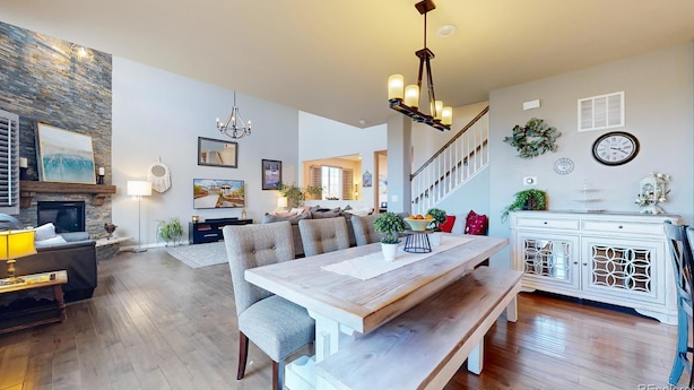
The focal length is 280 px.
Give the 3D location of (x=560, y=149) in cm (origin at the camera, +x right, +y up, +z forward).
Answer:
(257, 54, 331)

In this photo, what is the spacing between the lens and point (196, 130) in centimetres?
713

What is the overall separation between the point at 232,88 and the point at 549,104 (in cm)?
404

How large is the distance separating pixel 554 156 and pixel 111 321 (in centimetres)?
503

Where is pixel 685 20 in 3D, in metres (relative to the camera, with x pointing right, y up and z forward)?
(2.82, 1.45, 2.27)

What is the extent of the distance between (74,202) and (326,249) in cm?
575

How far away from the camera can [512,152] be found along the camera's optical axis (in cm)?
364

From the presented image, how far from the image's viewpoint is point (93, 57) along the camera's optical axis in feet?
18.4

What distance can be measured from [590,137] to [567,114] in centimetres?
36

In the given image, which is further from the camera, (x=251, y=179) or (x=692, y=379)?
(x=251, y=179)

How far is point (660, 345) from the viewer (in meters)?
2.08

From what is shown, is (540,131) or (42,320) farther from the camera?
(540,131)

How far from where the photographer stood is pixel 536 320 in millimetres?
2508

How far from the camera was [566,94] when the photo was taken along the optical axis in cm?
326

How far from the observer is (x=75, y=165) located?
5.20 meters

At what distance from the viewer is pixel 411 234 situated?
223 cm

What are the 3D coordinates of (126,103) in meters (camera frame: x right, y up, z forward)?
(-4.83, 2.00, 6.08)

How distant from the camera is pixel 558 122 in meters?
3.31

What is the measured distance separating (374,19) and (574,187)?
294 centimetres

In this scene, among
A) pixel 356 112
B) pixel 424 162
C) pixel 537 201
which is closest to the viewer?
pixel 537 201

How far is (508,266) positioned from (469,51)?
2.72m

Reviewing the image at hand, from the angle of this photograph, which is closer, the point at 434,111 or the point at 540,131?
the point at 434,111

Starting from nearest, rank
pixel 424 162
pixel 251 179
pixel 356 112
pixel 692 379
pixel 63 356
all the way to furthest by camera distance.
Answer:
pixel 692 379 < pixel 63 356 < pixel 356 112 < pixel 424 162 < pixel 251 179
